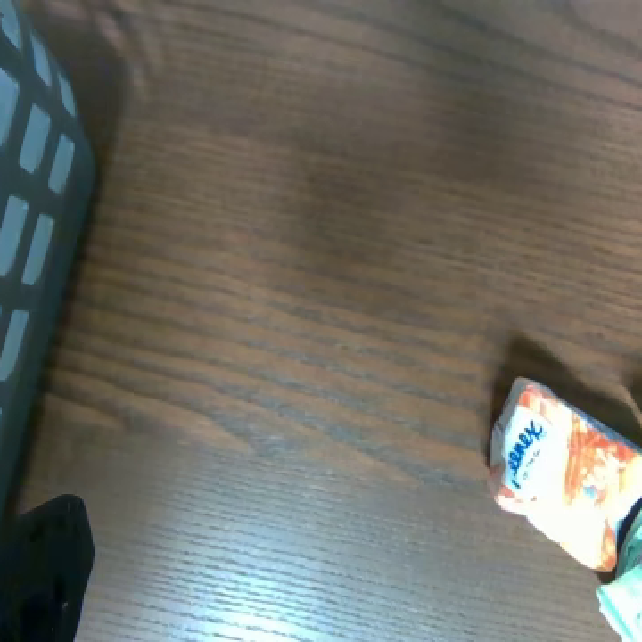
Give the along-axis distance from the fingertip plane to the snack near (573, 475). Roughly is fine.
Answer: Around 10 cm
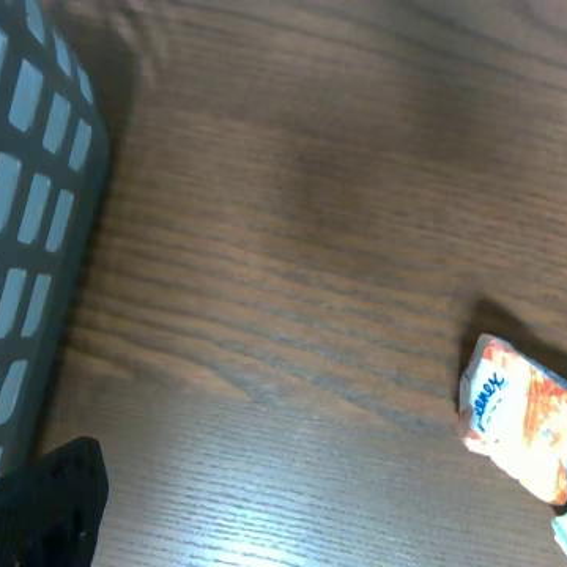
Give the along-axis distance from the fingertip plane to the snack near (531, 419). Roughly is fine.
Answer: Around 10 cm
